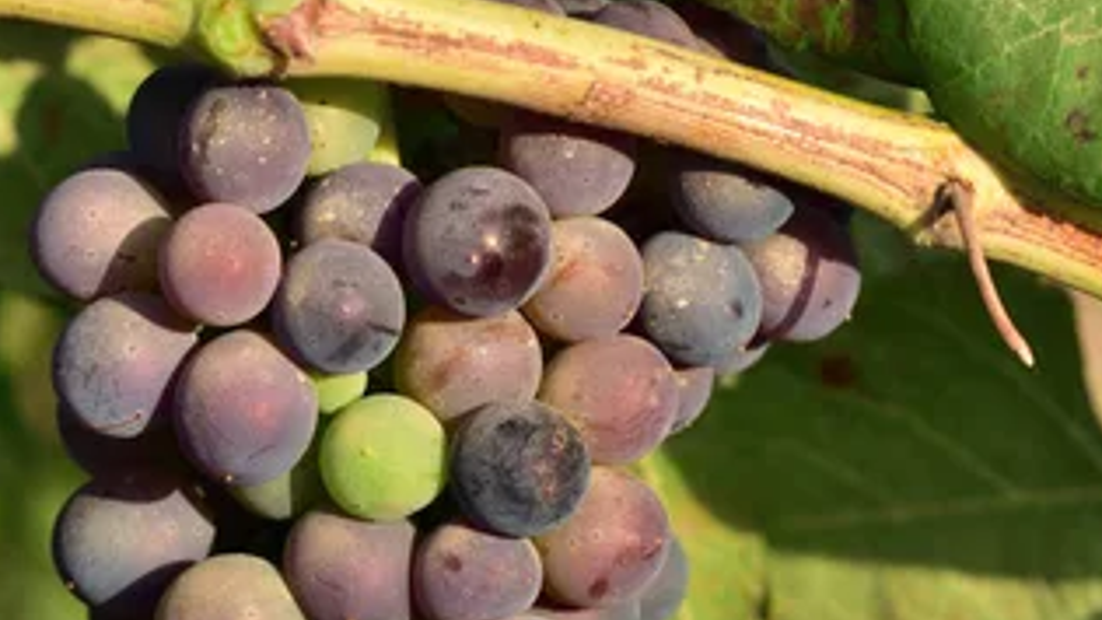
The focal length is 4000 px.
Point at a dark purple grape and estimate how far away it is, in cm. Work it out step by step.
Location: (131, 537)
Edges: (64, 579), (197, 495)
Apparent span = √((197 − 64)² + (579 − 495)²) = 157 px
Actual span ≈ 1.4 cm
Distance from the camera = focal length × actual span / apparent span = 4000 × 1.4 / 157 = 35.7 cm
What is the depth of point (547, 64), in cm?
35.4
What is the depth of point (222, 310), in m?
0.349
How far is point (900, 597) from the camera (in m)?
0.471
